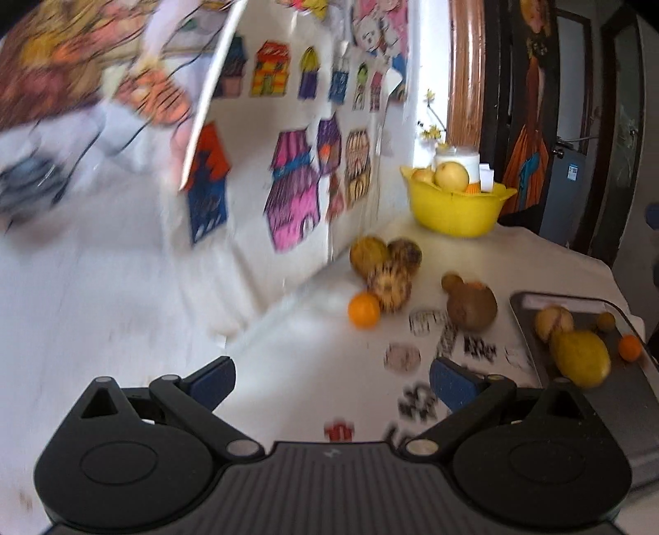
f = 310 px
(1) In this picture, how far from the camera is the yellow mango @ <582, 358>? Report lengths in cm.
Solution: 20.9 centimetres
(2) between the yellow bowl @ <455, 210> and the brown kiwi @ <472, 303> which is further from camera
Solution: the yellow bowl
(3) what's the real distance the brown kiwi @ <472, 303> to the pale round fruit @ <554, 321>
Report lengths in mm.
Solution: 105 millimetres
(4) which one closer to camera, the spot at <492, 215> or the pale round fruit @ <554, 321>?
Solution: the pale round fruit @ <554, 321>
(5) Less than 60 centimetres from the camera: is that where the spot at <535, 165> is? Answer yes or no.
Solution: no
